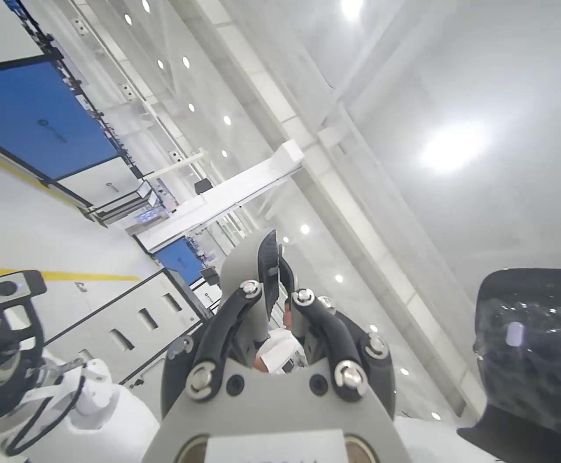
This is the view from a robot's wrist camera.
- For this image, determine the depth of the spot at pixel (373, 239). A rough figure will do. Reply in plain English.
- About 10 ft from the camera.
- Quick one: depth of the spot at pixel (134, 323)? A rough figure will do. Reply in plain English.
- About 3 ft.
- Depth reading at the spot at pixel (287, 201)? A rough figure will do. Reply in plain English.
- I'd say 13 ft.
- Camera distance of the spot at pixel (489, 99)? A rough figure will do. Reply in plain English.
- I'd say 5 ft.
